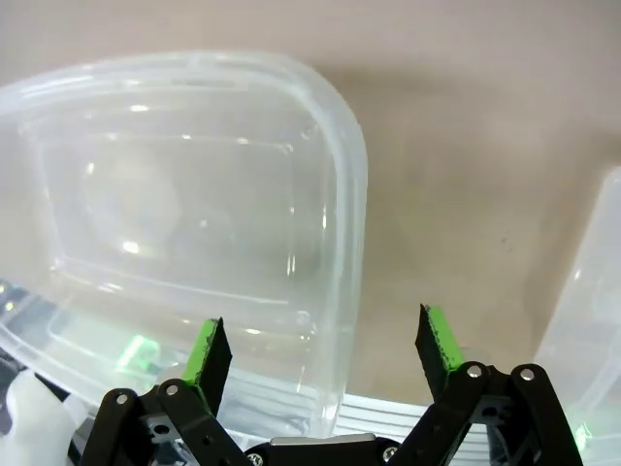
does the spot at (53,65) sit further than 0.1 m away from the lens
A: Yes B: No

A

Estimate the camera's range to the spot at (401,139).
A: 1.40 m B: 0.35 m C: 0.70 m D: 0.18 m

D

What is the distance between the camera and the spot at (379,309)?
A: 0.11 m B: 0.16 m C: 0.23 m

C

